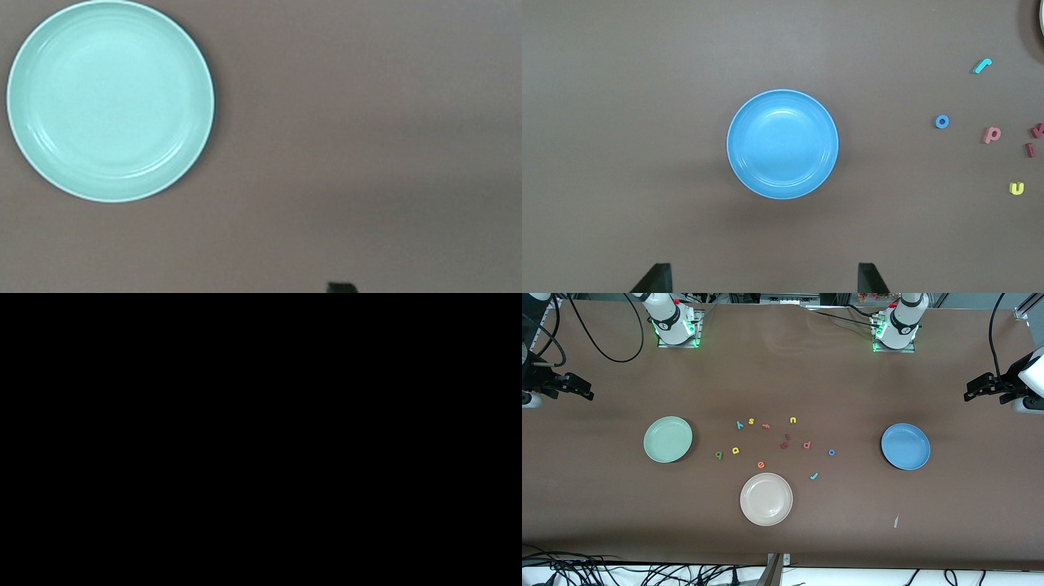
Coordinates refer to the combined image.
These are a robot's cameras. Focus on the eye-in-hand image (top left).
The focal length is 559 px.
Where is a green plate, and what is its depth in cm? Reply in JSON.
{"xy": [110, 101], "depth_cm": 55.5}
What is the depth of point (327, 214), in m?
0.581
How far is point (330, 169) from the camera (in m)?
0.572
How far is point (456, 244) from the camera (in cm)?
58.7
